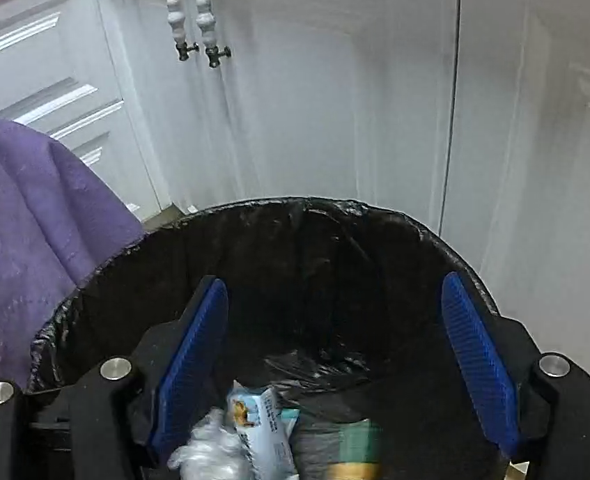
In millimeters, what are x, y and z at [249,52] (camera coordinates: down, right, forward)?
(-211, -55, 452)

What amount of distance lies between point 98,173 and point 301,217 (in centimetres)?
76.1

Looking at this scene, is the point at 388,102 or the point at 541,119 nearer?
the point at 541,119

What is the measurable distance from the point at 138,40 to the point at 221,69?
307 mm

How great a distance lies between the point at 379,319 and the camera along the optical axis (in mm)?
321

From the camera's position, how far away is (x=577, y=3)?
0.565ft

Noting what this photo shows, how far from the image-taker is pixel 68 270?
0.406 metres

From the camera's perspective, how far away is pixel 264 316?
0.359 metres

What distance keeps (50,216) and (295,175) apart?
29.4 centimetres

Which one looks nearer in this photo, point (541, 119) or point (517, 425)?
point (517, 425)

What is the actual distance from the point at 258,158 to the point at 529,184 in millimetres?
378

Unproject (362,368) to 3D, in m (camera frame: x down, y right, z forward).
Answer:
(0.110, 0.055, 0.349)

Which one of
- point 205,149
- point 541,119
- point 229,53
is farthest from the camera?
point 205,149

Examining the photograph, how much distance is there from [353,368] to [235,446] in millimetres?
122

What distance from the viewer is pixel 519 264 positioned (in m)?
0.317

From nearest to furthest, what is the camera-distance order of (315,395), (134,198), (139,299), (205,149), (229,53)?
(139,299), (315,395), (229,53), (205,149), (134,198)

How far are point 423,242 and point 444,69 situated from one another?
0.129 m

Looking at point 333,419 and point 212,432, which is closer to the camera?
point 212,432

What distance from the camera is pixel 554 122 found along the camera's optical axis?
230 mm

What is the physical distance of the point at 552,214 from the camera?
26.8 centimetres

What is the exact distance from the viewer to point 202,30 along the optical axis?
1.486 ft

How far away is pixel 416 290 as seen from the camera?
10.89 inches

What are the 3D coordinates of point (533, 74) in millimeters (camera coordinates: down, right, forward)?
(-100, 150, 224)
